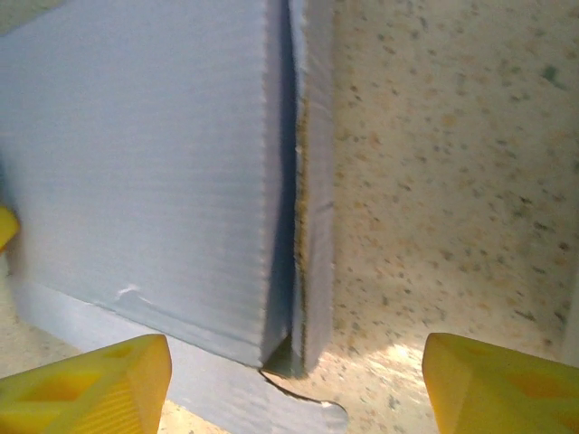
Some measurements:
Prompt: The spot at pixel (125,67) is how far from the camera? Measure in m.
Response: It's 0.132 m away.

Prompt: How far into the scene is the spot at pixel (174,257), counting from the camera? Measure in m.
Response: Depth: 0.125 m.

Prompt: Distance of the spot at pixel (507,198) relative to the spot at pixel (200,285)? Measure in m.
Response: Approximately 0.099 m.

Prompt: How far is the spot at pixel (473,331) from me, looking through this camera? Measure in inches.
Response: Close to 4.4 in.

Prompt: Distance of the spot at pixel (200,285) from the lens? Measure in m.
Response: Estimated at 0.118 m.

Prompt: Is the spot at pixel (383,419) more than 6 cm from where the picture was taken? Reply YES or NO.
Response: YES

